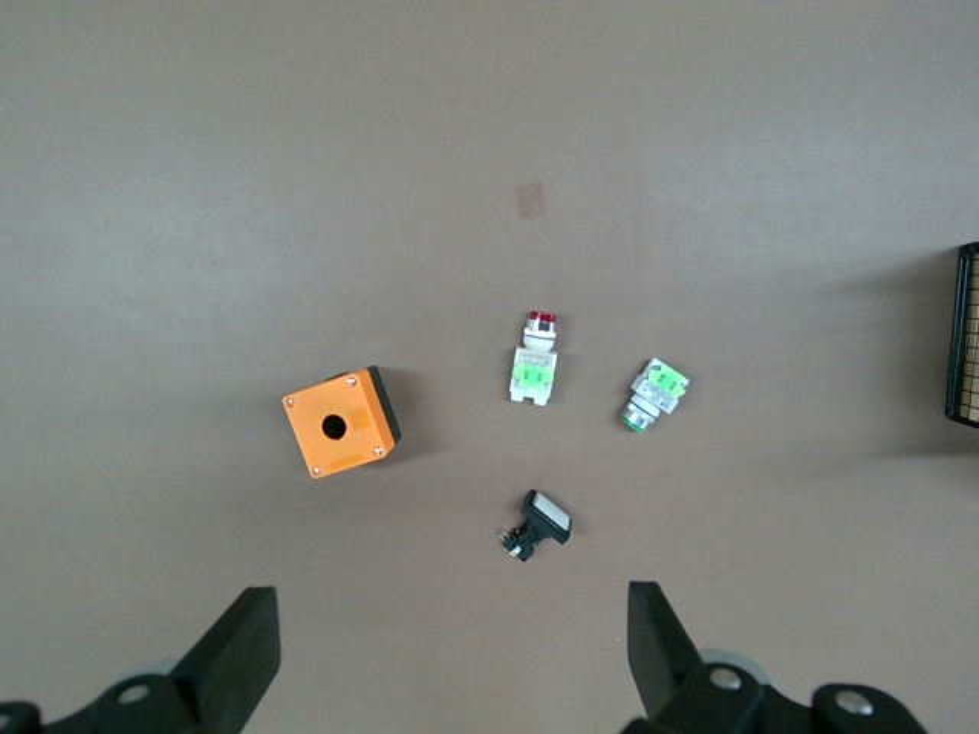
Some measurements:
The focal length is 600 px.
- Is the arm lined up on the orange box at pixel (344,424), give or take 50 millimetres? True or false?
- false
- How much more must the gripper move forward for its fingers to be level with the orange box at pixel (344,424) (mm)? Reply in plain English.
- The orange box at pixel (344,424) lies ahead of the gripper tips, along the gripper axis, by 356 millimetres.
